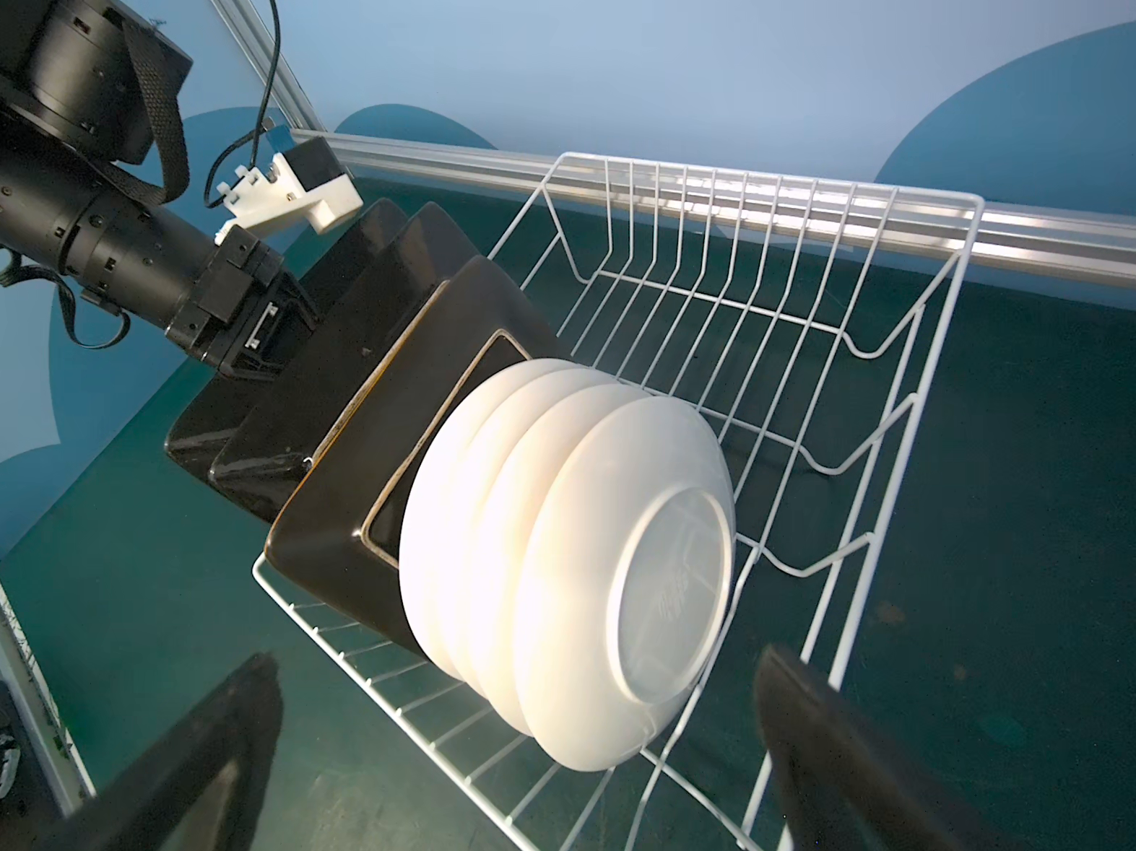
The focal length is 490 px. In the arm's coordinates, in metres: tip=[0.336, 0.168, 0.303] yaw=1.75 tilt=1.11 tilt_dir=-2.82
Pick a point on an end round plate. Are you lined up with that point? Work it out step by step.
End round plate: pixel (635, 585)
Where the gripper would land if lowered vertically: (615, 745)
Gap right in the image ≈ 0.022 m
Gap up in the image ≈ 0.061 m
Image right, in the arm's axes = (cos(yaw), sin(yaw)) = (cos(1.75), sin(1.75)) = (-0.178, 0.984)
Image up, in the arm's axes = (-sin(yaw), cos(yaw)) = (-0.984, -0.178)
Move = gap right * image right + gap up * image up = 0.022 * (-0.178, 0.984) + 0.061 * (-0.984, -0.178) = (-0.064, 0.011) m
Goal = tip + move = (0.336, 0.168) + (-0.064, 0.011) = (0.272, 0.179) m
Length of the move = sqrt((-0.064)^2 + 0.011^2) = 0.065 m
Lined up (within 0.02 m)? 0.065 >= 0.02, so no
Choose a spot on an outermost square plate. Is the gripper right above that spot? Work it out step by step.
Outermost square plate: pixel (201, 442)
Where the gripper would land if lowered vertically: (615, 745)
Gap right in the image ≈ -0.211 m
Gap up in the image ≈ 0.134 m
Image right, in the arm's axes = (cos(yaw), sin(yaw)) = (cos(1.75), sin(1.75)) = (-0.178, 0.984)
Image up, in the arm's axes = (-sin(yaw), cos(yaw)) = (-0.984, -0.178)
Move = gap right * image right + gap up * image up = -0.211 * (-0.178, 0.984) + 0.134 * (-0.984, -0.178) = (-0.094, -0.231) m
Goal = tip + move = (0.336, 0.168) + (-0.094, -0.231) = (0.242, -0.063) m
Length of the move = sqrt((-0.094)^2 + (-0.231)^2) = 0.249 m
Lined up (within 0.02 m)? 0.249 >= 0.02, so no
